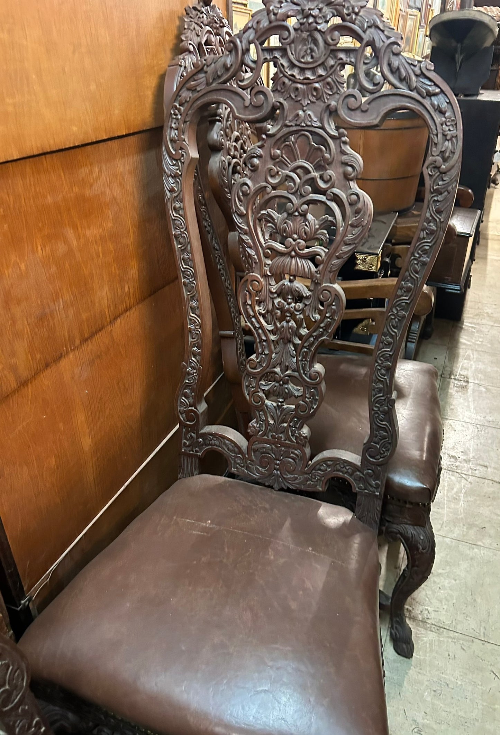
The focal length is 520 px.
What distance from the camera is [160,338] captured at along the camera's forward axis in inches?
41.4

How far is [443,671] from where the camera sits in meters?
1.18

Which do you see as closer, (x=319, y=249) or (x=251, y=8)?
(x=319, y=249)

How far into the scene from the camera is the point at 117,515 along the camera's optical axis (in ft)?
3.36

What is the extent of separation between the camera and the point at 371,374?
2.89 ft

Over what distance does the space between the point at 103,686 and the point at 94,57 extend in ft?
2.83

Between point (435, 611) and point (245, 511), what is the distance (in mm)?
709

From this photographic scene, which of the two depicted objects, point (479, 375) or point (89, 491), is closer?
point (89, 491)

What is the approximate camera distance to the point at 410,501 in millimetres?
1025

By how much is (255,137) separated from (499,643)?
1.37 meters

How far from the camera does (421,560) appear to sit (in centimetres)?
107

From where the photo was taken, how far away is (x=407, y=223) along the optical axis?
2.01m

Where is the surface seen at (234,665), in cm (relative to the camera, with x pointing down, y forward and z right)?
(39, 68, -2)

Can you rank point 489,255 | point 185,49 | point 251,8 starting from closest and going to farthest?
point 185,49 < point 251,8 < point 489,255

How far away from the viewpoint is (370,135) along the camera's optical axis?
5.96 feet

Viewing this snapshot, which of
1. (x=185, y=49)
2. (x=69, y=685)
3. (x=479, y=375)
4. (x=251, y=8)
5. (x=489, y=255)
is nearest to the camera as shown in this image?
(x=69, y=685)

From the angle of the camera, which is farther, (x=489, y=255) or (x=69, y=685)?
(x=489, y=255)

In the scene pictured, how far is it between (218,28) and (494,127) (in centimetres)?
202

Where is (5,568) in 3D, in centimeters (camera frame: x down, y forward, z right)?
(29, 76, -35)

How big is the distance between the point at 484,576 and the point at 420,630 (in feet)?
0.86

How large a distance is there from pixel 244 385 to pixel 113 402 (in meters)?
0.24

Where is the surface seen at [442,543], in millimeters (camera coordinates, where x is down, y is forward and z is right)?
(506, 1501, 553)

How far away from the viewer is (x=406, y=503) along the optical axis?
104cm
